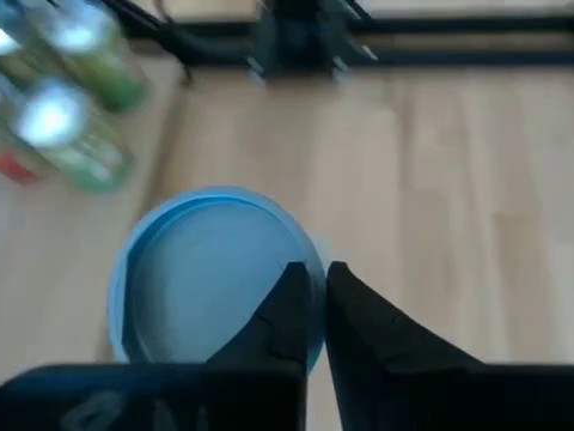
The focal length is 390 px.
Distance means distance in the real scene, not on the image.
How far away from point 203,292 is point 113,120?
1.277 ft

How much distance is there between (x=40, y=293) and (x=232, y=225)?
0.346m

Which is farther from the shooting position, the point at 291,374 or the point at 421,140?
the point at 421,140

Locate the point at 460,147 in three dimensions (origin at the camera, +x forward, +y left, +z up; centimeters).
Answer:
(43.6, -19.3, 7.5)

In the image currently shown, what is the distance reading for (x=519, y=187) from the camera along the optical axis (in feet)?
1.349

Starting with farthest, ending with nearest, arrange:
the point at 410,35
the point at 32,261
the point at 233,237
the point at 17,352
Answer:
the point at 410,35 → the point at 32,261 → the point at 17,352 → the point at 233,237

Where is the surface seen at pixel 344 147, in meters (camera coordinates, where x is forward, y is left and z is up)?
(0.451, -0.067, 0.078)

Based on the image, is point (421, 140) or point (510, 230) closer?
point (510, 230)

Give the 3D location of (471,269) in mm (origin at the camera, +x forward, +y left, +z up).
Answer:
(384, -181, -53)

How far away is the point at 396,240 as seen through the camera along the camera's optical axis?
1.324 feet

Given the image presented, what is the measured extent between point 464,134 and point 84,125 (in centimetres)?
39.3

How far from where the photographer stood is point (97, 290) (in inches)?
14.48

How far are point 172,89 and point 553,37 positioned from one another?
460 millimetres

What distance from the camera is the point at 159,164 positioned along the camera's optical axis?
18.43 inches

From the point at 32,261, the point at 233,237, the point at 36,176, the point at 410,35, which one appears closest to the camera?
the point at 233,237

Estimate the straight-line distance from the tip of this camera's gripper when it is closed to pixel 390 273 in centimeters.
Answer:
30.0

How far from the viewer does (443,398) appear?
3.8cm

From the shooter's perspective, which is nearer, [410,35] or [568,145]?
[568,145]

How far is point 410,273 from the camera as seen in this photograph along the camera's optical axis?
38.9cm

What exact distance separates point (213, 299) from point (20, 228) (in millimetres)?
384

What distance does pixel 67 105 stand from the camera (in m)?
0.332

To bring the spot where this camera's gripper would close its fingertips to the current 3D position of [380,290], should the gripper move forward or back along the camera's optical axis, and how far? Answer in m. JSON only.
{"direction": "forward", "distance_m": 0.277}

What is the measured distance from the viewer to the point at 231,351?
0.059m

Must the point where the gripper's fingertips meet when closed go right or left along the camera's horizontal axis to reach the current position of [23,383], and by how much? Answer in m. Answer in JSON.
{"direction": "left", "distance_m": 0.031}

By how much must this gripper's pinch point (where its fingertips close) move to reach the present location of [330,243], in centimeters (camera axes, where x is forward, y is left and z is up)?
(30.0, -3.8, -1.1)

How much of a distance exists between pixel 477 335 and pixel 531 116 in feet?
0.838

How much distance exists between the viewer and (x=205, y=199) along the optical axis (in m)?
0.118
